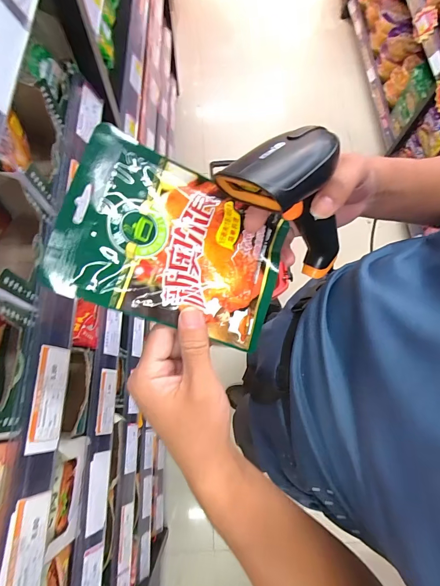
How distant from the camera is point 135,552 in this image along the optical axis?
746 millimetres

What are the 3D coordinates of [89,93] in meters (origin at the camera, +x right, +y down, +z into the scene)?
(-0.191, -0.294, 0.466)

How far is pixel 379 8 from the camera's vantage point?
154.0 cm

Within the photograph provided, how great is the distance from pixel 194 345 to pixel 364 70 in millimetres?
2033

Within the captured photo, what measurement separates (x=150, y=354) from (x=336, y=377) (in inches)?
6.10

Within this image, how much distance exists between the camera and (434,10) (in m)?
1.18

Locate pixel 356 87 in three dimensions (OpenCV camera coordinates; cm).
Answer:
(75.1, -113.1, 174.5)

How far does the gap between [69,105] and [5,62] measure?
129 mm

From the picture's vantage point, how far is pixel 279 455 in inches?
15.79

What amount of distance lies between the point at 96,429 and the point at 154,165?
1.373 feet

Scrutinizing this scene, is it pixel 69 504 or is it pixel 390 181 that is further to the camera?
pixel 69 504

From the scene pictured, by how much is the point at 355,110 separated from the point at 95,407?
212.2 cm

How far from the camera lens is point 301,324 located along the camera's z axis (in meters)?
0.33

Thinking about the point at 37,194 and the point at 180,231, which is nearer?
the point at 180,231

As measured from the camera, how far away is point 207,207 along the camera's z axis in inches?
10.24

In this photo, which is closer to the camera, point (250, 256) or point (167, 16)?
point (250, 256)

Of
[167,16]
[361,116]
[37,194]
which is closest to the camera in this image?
[37,194]

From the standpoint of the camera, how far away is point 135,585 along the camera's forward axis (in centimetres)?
72.1

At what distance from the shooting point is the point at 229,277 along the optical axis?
0.26m

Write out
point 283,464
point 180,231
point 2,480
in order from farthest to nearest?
point 283,464, point 2,480, point 180,231

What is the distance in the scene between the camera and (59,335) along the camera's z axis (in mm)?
356

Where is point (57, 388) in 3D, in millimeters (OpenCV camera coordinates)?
(-176, 104, 344)

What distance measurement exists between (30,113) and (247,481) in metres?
0.46
